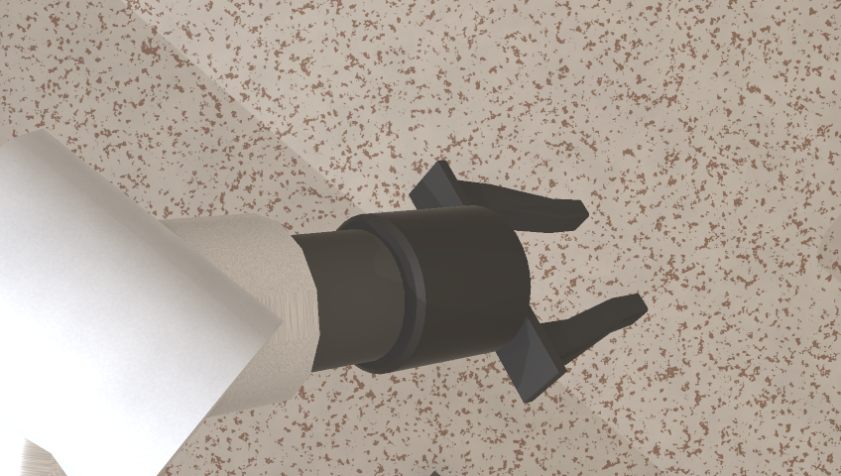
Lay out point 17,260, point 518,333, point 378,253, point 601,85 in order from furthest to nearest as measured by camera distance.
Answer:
point 601,85 → point 518,333 → point 378,253 → point 17,260

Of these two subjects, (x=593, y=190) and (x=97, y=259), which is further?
(x=593, y=190)

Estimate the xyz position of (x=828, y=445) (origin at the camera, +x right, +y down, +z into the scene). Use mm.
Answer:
(502, 255, 1488)

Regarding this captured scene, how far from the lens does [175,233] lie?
0.384m

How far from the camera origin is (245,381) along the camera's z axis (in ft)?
1.271

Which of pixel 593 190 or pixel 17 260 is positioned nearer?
pixel 17 260

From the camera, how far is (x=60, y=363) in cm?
33.4

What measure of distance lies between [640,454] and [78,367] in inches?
48.44

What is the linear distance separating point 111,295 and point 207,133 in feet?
3.762

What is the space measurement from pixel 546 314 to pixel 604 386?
0.113 meters

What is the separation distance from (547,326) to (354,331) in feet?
0.328

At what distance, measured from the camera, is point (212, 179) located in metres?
1.468

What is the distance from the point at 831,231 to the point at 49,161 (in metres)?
1.274

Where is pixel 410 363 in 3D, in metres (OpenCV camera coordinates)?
(-0.004, 0.047, 0.452)

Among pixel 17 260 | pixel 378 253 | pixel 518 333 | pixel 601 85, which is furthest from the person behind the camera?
pixel 601 85

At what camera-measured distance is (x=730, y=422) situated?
58.49 inches

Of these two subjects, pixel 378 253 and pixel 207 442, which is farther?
pixel 207 442

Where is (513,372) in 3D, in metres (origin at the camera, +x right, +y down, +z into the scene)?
(0.038, 0.054, 0.490)

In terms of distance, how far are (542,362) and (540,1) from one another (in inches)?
41.05

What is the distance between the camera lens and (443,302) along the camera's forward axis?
1.458 feet

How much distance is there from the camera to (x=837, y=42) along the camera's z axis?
146.5cm

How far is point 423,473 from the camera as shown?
1.486 metres

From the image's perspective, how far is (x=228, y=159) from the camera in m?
1.467
